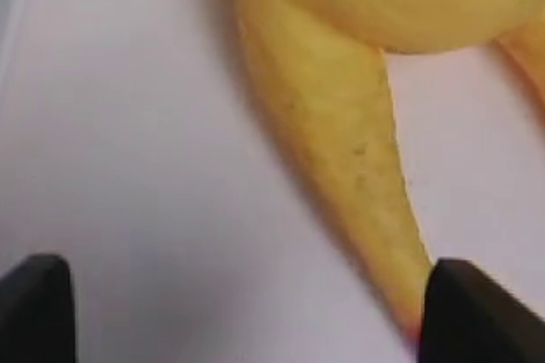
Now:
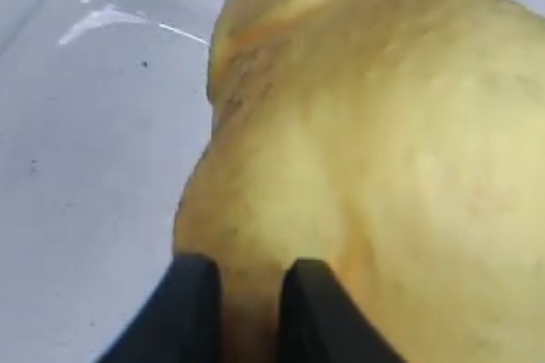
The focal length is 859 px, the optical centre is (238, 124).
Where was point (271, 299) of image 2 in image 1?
moved
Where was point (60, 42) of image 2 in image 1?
out of view
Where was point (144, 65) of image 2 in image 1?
out of view
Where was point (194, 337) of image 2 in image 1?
on the gripper
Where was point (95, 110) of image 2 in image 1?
out of view
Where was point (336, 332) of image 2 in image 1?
on the gripper
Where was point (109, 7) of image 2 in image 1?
out of view
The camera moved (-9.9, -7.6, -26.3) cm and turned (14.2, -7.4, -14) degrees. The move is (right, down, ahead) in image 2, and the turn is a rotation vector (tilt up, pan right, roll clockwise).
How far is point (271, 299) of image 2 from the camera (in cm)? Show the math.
In image 1: it moved, so can't triangulate
Depth ≈ 12.3 cm
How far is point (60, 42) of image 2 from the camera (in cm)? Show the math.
In image 1: out of view, so can't triangulate
Depth ≈ 48.8 cm
